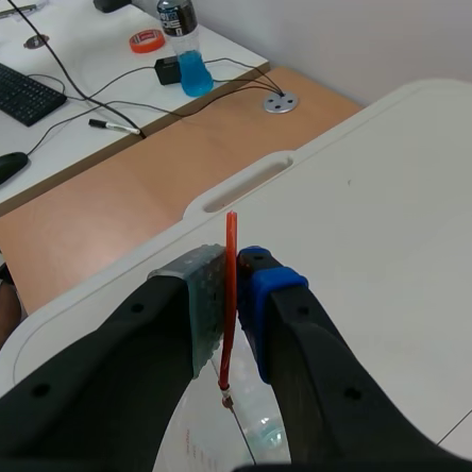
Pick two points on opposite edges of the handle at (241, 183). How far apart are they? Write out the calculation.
Actual size ≈ 12.8 cm
Edges: (185, 218), (293, 152)
Apparent size = sqrt((293 - 185)^2 + (218 - 152)^2) = 127 px
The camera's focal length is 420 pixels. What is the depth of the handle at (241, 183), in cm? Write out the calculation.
Depth = focal length * actual size / apparent size = 420 * 12.8 / 127 = 42.3 cm
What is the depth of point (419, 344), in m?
0.289
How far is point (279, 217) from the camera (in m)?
0.374
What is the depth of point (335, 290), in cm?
32.4
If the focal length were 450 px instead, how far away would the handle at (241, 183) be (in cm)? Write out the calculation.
Depth = focal length * actual size / apparent size = 450 * 12.8 / 127 = 45.4 cm
